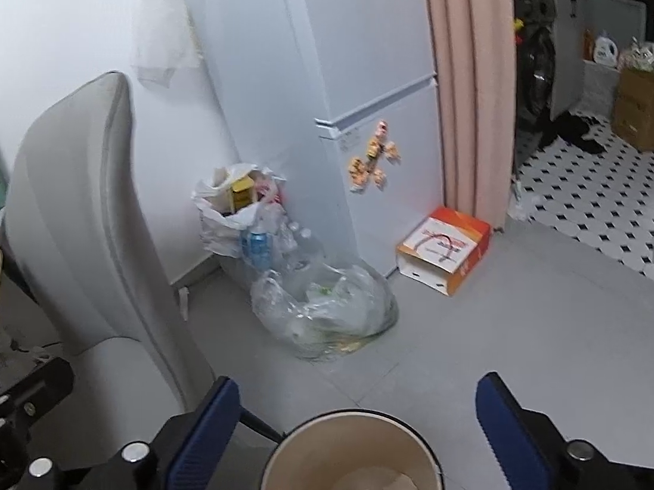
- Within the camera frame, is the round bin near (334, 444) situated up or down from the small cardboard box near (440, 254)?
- down
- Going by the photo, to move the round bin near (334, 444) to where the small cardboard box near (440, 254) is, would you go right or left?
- right
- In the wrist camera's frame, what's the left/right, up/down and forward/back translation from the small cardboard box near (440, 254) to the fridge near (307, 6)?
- left by 0.357 metres; up by 0.466 metres; back by 0.537 metres
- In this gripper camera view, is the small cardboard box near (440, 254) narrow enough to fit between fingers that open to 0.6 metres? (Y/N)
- Y
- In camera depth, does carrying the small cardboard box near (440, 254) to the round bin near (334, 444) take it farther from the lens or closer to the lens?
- closer
